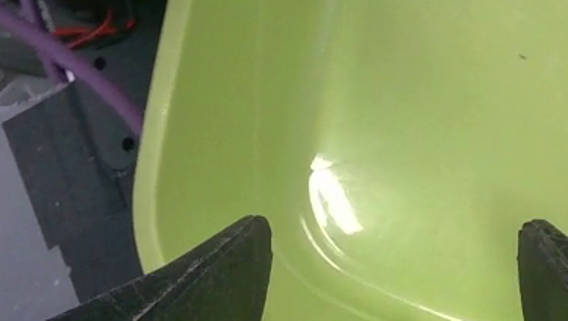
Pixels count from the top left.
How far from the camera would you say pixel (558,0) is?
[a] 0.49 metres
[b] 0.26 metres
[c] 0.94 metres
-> b
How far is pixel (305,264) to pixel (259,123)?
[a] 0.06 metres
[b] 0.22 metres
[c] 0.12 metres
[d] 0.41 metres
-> a
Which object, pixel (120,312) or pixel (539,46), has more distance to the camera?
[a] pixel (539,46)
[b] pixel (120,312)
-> a
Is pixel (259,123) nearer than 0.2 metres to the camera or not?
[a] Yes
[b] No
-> b
